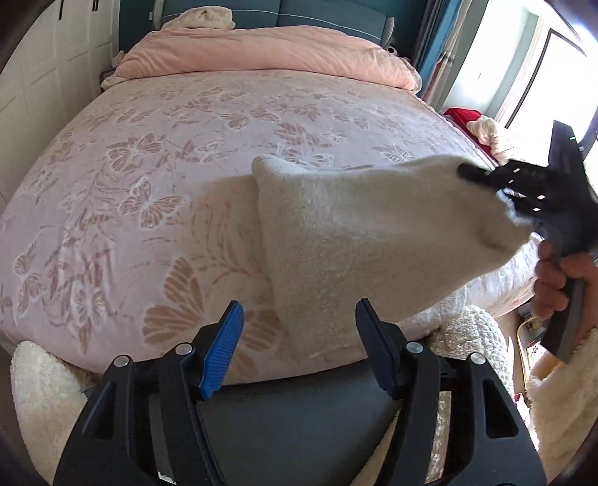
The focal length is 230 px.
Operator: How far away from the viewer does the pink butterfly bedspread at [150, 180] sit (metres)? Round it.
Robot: 0.30
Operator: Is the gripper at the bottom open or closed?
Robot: open
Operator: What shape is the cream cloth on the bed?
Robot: roughly rectangular
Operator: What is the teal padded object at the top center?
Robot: a headboard
